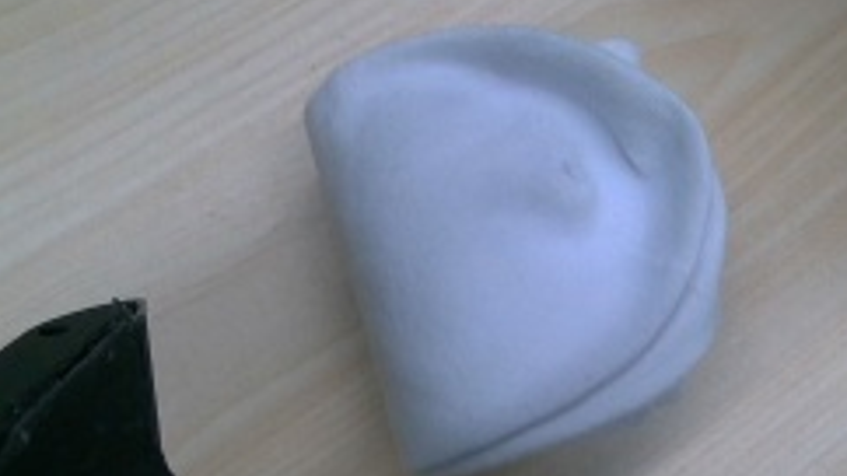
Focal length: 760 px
### Could you estimate how far the white cloth at (x=516, y=173) is from the camera?
Looks like 15.5 cm.

### need width of the white cloth at (x=516, y=173)
About 7.8 cm.

